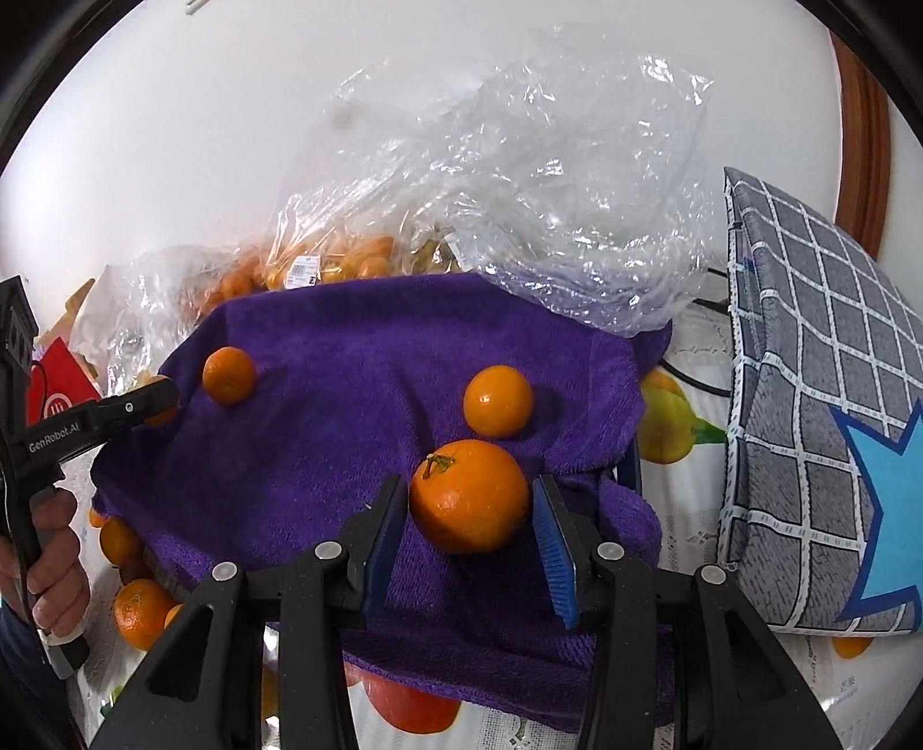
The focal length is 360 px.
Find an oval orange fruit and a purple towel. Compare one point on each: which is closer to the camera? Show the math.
Oval orange fruit: pixel (469, 490), depth ≈ 10.2 cm
Purple towel: pixel (367, 368), depth ≈ 21.7 cm
Comparison: 10.2 < 21.7
Closer to the camera: oval orange fruit
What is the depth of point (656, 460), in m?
0.150
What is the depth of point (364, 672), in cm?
10.0
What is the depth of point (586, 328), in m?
0.174
